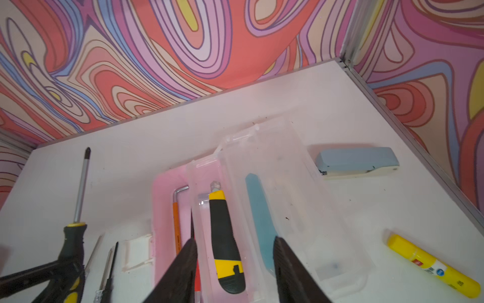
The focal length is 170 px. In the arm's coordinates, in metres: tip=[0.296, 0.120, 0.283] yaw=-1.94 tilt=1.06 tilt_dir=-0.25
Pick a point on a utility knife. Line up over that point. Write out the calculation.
Utility knife: pixel (225, 236)
Where the gripper would land: (258, 260)
Gap right in the picture ≈ -0.049 m
Gap up in the picture ≈ 0.032 m
Picture right, in the arm's axes = (cos(yaw), sin(yaw)) = (cos(-1.94), sin(-1.94)) = (-0.361, -0.933)
Picture up, in the arm's axes = (-sin(yaw), cos(yaw)) = (0.933, -0.361)
Move = gap right × picture right + gap up × picture up = -0.049 × (-0.361, -0.933) + 0.032 × (0.933, -0.361) = (0.048, 0.034) m
Target = tip + move = (0.296, 0.120) + (0.048, 0.034) = (0.344, 0.154) m
Distance to move = √(0.048² + 0.034²) = 0.059 m
Lined up already (within 0.02 m)? 0.059 ≥ 0.02, so no
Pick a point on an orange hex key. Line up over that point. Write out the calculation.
Orange hex key: pixel (177, 230)
Where the gripper would land: (258, 260)
Gap right in the picture ≈ -0.176 m
Gap up in the picture ≈ 0.058 m
Picture right, in the arm's axes = (cos(yaw), sin(yaw)) = (cos(-1.94), sin(-1.94)) = (-0.361, -0.933)
Picture up, in the arm's axes = (-sin(yaw), cos(yaw)) = (0.933, -0.361)
Move = gap right × picture right + gap up × picture up = -0.176 × (-0.361, -0.933) + 0.058 × (0.933, -0.361) = (0.118, 0.143) m
Target = tip + move = (0.296, 0.120) + (0.118, 0.143) = (0.414, 0.263) m
Distance to move = √(0.118² + 0.143²) = 0.185 m
Lined up already (within 0.02 m)? 0.185 ≥ 0.02, so no
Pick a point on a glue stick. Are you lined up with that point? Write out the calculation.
Glue stick: pixel (429, 264)
Where the gripper would land: (258, 260)
Gap right in the picture ≈ 0.249 m
Gap up in the picture ≈ -0.007 m
Picture right, in the arm's axes = (cos(yaw), sin(yaw)) = (cos(-1.94), sin(-1.94)) = (-0.361, -0.933)
Picture up, in the arm's axes = (-sin(yaw), cos(yaw)) = (0.933, -0.361)
Move = gap right × picture right + gap up × picture up = 0.249 × (-0.361, -0.933) + (-0.007) × (0.933, -0.361) = (-0.096, -0.230) m
Target = tip + move = (0.296, 0.120) + (-0.096, -0.230) = (0.200, -0.110) m
Distance to move = √((-0.096)² + (-0.230)²) = 0.249 m
Lined up (within 0.02 m)? 0.249 ≥ 0.02, so no
